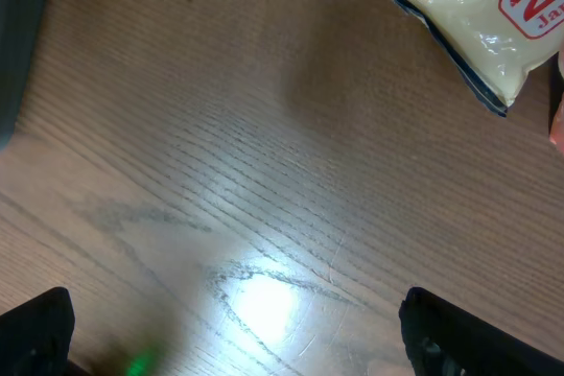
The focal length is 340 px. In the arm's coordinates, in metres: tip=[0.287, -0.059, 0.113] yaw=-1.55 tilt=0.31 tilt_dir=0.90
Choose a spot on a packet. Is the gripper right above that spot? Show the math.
Packet: pixel (500, 36)
Spot straight below the gripper: (280, 191)
Offset right in the picture ≈ 0.089 m
Offset up in the picture ≈ 0.081 m
Picture right, in the arm's axes = (cos(yaw), sin(yaw)) = (cos(-1.55), sin(-1.55)) = (0.021, -1.000)
Picture up, in the arm's axes = (-sin(yaw), cos(yaw)) = (1.000, 0.021)
Move = offset right × picture right + offset up × picture up = 0.089 × (0.021, -1.000) + 0.081 × (1.000, 0.021) = (0.083, -0.087) m
New position = tip + move = (0.287, -0.059) + (0.083, -0.087) = (0.370, -0.146) m
Distance to move = √(0.083² + (-0.087)²) = 0.120 m
Lined up (within 0.02 m)? 0.120 ≥ 0.02, so no
